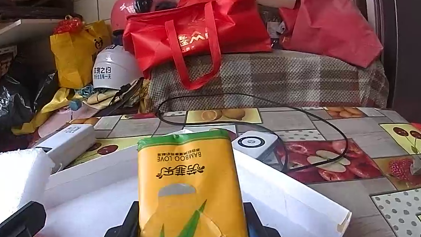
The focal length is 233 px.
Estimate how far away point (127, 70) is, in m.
0.72
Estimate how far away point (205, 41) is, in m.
0.54
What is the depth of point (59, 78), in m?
0.74
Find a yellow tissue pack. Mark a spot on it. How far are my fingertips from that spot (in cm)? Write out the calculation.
Where the fingertips would meet: at (194, 212), depth: about 12.9 cm
Yellow tissue pack: at (192, 205), depth: about 10.1 cm
Forward = object depth - fingertip depth = 10.1 - 12.9 = -2.8 cm
Right of the fingertips: about -0.1 cm
Down from the fingertips: about -1.1 cm
Total distance = sqrt(forward^2 + right^2 + down^2) = sqrt((-2.8)^2 + (-0.1)^2 + (-1.1)^2) = 3.0 cm
